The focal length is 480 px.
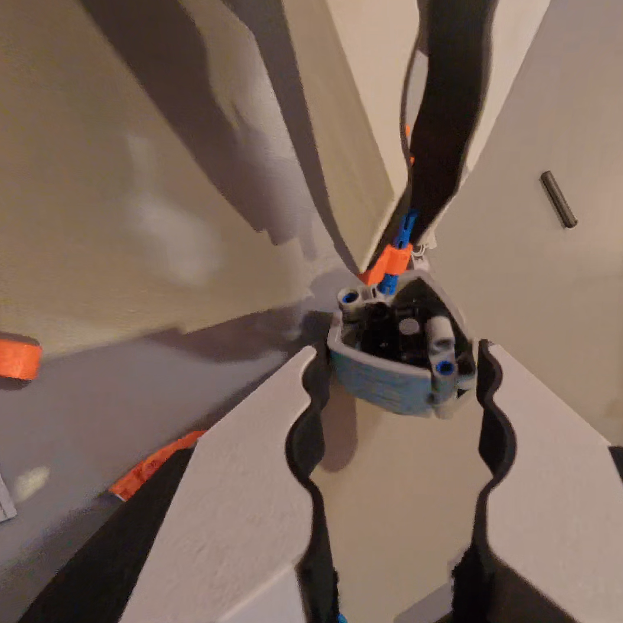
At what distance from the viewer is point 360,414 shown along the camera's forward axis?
0.574 ft

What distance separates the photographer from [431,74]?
0.106 meters

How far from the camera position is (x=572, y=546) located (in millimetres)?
61

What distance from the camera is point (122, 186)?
142 millimetres

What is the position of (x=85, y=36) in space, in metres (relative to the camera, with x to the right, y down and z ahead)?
(-0.050, -0.062, 0.140)

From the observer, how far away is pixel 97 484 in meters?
0.137

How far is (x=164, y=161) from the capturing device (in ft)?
0.483

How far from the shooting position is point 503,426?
9.0 centimetres

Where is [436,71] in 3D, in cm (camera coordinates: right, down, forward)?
(2.7, -4.8, 10.4)

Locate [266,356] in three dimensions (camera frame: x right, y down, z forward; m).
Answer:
(-0.012, 0.017, 0.159)

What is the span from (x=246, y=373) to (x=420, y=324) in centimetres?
5.7

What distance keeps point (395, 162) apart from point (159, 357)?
0.088 m

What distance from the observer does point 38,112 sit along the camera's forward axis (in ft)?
0.442

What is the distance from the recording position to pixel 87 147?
139 mm
